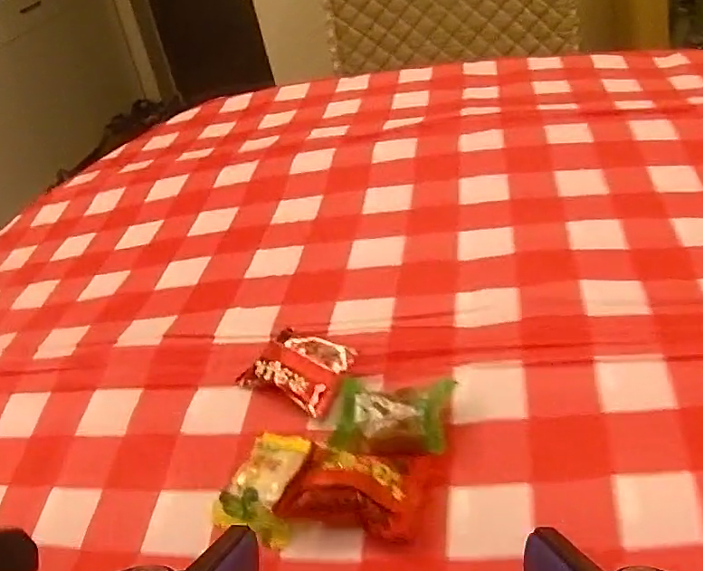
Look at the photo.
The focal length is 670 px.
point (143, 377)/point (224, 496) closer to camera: point (224, 496)
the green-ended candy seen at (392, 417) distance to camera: 9 inches
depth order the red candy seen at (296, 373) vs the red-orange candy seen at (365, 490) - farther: the red candy
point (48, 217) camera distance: 20 inches
